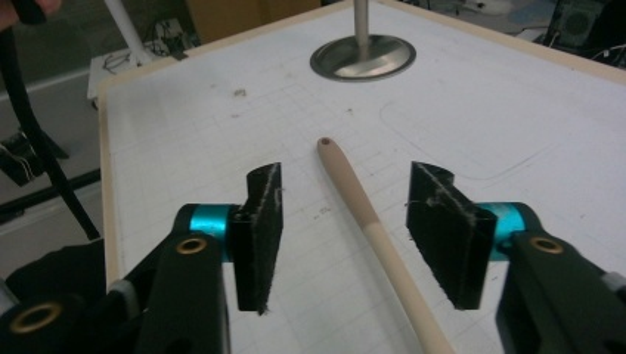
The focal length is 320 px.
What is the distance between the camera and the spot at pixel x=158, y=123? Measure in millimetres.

About 399 millimetres

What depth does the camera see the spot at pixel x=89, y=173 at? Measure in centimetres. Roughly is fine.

About 135 centimetres

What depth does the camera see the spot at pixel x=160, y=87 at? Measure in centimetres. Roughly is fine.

About 47 centimetres

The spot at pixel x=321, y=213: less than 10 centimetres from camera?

No

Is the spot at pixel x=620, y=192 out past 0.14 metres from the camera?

Yes

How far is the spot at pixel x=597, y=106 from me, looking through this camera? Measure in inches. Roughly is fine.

About 12 inches

